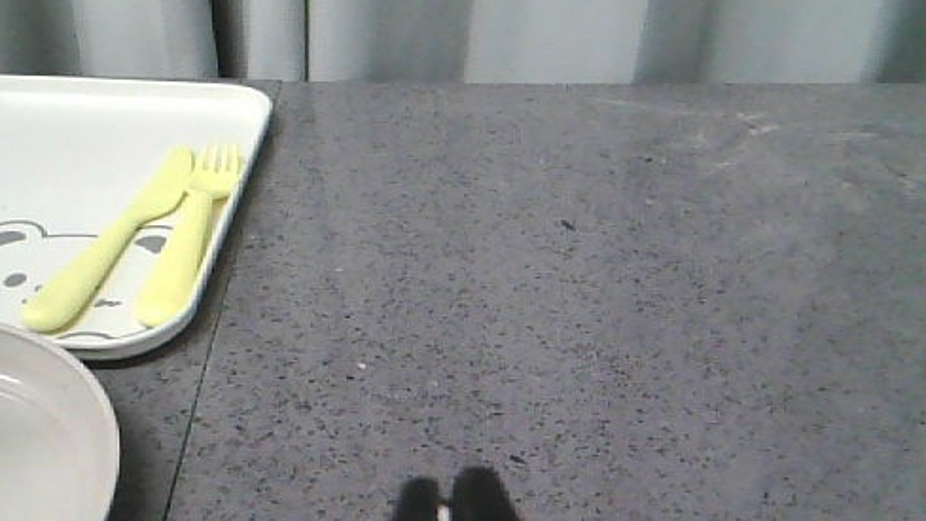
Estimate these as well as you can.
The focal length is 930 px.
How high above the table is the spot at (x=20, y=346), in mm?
Its height is 24 millimeters.
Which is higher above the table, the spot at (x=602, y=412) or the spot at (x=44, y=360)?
It's the spot at (x=44, y=360).
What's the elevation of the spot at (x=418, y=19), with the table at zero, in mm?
It's 34 millimeters up.
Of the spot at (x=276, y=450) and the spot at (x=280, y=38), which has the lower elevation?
It's the spot at (x=276, y=450).
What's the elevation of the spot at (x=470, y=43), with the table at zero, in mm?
It's 17 millimeters up.
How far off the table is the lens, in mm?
It's 249 millimeters up.
